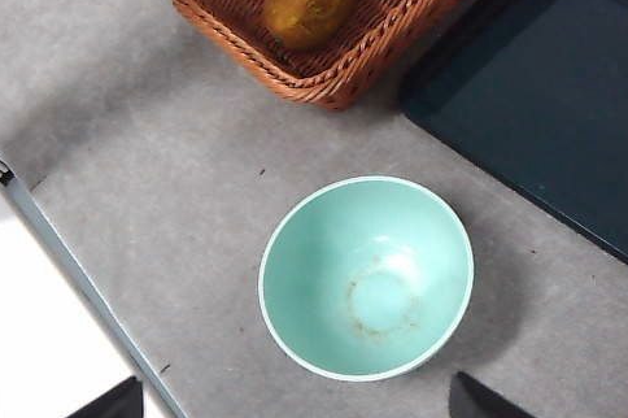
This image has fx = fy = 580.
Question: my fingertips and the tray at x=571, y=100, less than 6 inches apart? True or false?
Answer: False

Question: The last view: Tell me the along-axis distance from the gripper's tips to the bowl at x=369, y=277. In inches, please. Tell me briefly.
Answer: 9.5 inches or so.

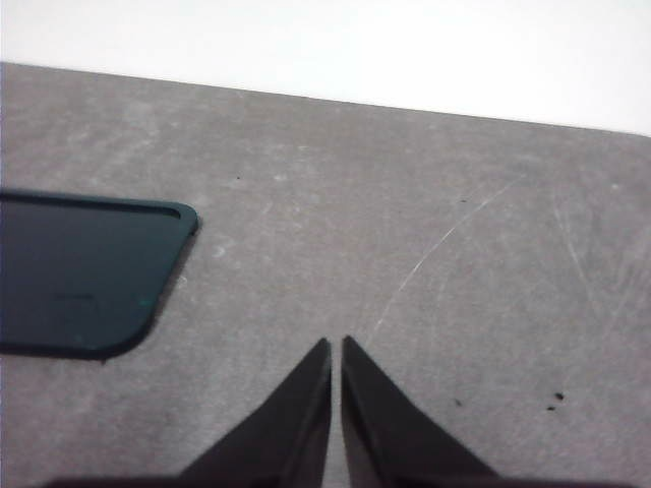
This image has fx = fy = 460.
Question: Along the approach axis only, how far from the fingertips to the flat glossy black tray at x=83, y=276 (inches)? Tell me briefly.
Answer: 6.7 inches more.

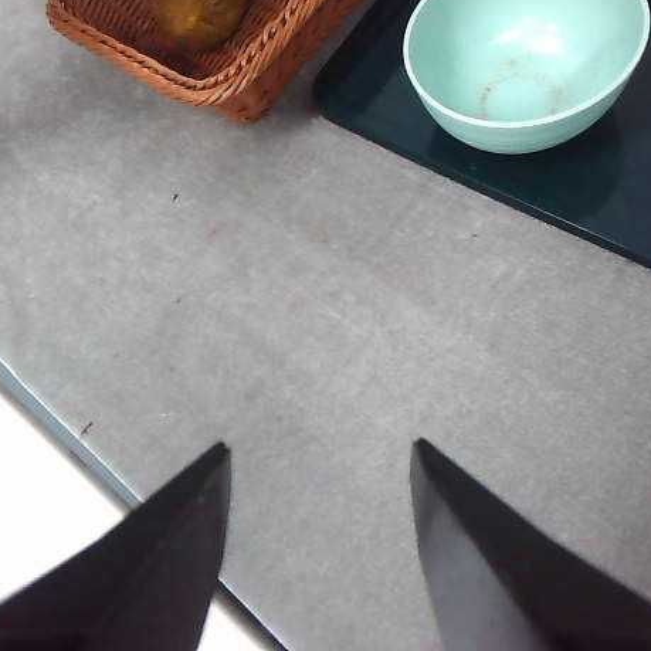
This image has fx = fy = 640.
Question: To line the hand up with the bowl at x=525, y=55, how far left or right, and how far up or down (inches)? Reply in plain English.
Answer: 4.9 inches to the right and 2.9 inches up in the tool frame.

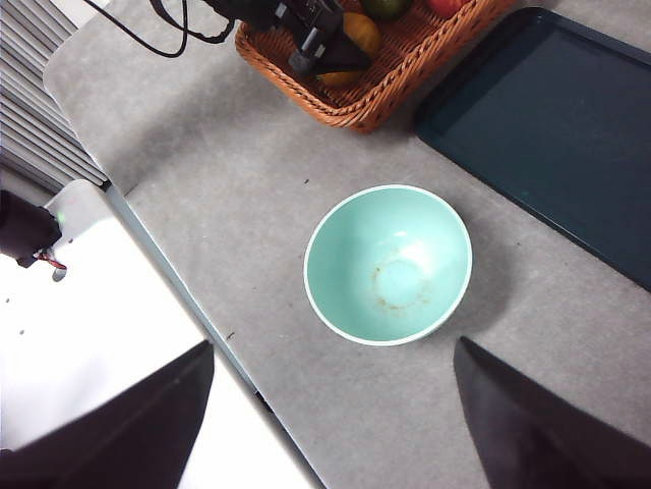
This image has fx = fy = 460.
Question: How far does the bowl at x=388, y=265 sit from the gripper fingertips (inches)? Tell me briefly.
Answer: 10.2 inches.

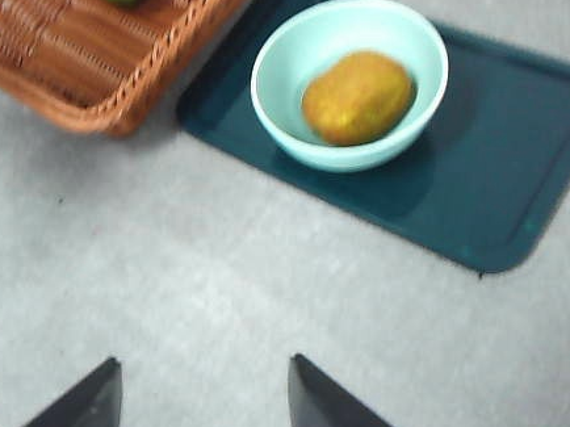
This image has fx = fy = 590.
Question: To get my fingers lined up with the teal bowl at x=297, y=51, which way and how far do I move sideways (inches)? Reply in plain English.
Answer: 2.6 inches to the right to line up with the teal bowl at x=297, y=51.

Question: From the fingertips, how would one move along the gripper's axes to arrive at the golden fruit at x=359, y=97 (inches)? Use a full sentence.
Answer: I'd say 3.9 inches to the right, 0.6 inches up and 10.9 inches forward.

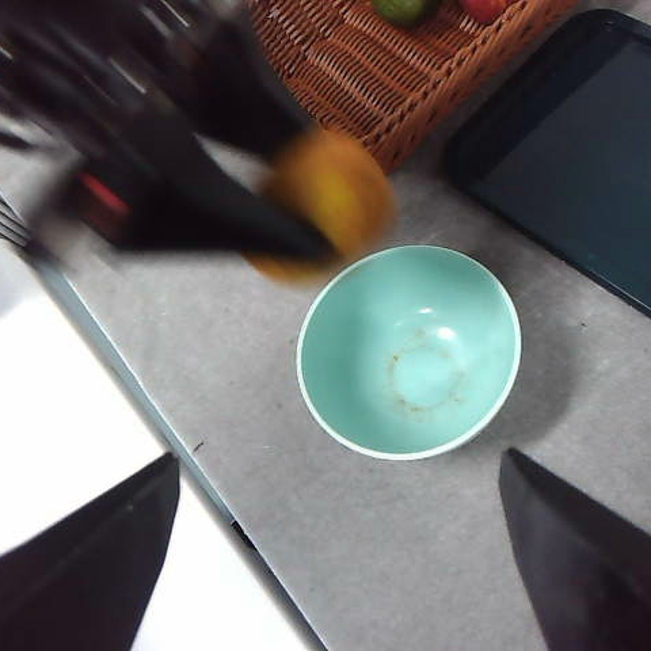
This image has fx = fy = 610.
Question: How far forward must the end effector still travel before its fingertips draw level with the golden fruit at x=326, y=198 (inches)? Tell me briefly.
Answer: Approximately 4.1 inches.

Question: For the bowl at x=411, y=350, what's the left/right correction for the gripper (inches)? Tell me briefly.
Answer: Probably 1.8 inches to the right.

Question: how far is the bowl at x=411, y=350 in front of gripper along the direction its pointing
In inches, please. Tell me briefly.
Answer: Still 9.5 inches.

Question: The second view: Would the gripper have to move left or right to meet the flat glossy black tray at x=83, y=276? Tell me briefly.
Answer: That's left.

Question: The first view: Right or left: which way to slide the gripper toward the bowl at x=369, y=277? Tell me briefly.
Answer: Right, that's it.

